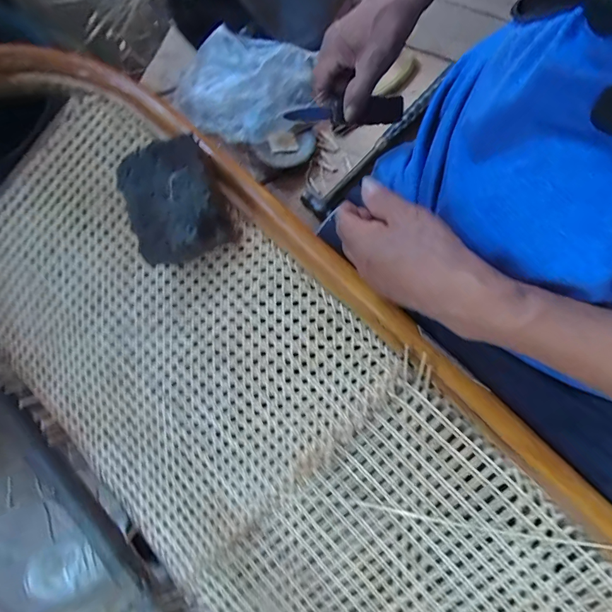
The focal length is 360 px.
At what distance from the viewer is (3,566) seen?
0.637 meters

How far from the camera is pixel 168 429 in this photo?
42.7 cm

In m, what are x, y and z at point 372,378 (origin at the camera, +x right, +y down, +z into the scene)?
(0.068, 0.075, 0.375)

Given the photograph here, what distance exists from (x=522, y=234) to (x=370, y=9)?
0.815 feet

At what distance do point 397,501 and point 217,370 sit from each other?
0.765ft

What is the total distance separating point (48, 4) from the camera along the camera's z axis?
614 mm

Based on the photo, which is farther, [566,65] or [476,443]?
[476,443]

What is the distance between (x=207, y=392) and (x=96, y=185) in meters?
0.287

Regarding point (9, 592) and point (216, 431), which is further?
point (9, 592)

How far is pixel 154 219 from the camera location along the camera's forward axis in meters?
0.376

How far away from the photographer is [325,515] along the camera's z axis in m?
0.383

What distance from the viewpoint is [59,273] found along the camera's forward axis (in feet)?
1.489

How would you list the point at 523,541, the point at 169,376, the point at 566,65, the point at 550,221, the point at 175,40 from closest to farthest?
the point at 566,65
the point at 550,221
the point at 523,541
the point at 169,376
the point at 175,40

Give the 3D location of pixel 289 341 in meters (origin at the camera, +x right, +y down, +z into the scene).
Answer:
(-0.018, 0.039, 0.397)

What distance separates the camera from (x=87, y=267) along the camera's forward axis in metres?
0.448

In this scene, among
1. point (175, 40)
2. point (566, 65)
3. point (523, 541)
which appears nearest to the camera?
point (566, 65)

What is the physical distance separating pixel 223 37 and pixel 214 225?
27.3 cm

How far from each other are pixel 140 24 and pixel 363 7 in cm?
58.3

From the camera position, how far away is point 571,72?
195 millimetres

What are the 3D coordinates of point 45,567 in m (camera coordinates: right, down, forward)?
(-0.414, 0.416, 0.580)

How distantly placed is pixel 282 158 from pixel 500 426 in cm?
41.7

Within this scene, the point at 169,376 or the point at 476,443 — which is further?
the point at 169,376

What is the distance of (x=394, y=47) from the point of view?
33.6 cm
